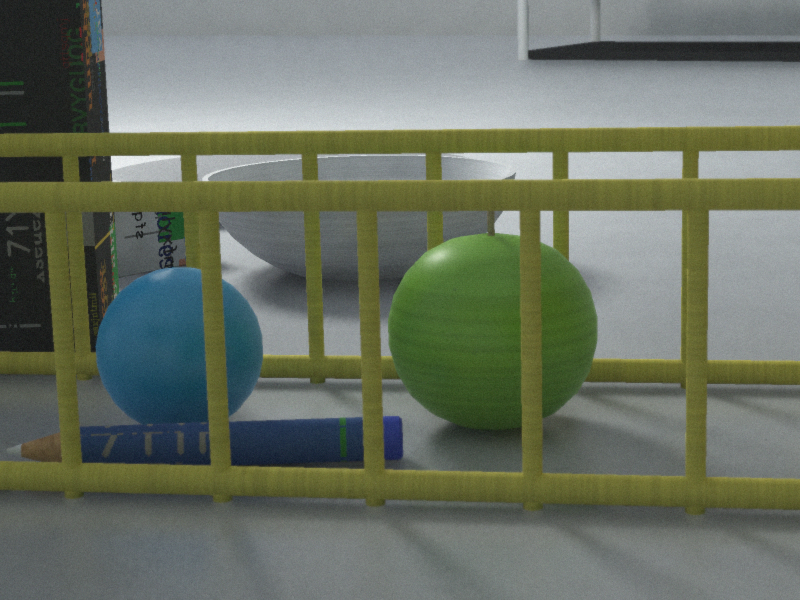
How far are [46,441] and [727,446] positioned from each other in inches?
8.61

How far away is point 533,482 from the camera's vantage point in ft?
1.564

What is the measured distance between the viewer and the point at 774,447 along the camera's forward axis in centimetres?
53.4

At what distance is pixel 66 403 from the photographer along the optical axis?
0.495 metres

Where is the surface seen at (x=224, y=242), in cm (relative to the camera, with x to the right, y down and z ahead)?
(-10.1, -3.3, 95.6)

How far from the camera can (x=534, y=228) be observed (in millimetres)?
462

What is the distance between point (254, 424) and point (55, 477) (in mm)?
65

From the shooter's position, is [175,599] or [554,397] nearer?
[175,599]

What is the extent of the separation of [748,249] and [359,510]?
1.512 feet

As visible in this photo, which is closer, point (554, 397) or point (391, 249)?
point (554, 397)

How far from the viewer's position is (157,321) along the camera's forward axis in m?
0.539

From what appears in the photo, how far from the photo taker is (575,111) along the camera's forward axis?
1703 millimetres

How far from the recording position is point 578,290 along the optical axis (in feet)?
1.790

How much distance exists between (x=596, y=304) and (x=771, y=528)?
307 mm

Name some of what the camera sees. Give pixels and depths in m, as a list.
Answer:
- ball (171, 348): 0.537 m

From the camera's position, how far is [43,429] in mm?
577

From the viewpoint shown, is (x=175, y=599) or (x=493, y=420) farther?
(x=493, y=420)

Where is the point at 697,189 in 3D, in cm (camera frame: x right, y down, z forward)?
(8.1, -3.0, 45.2)
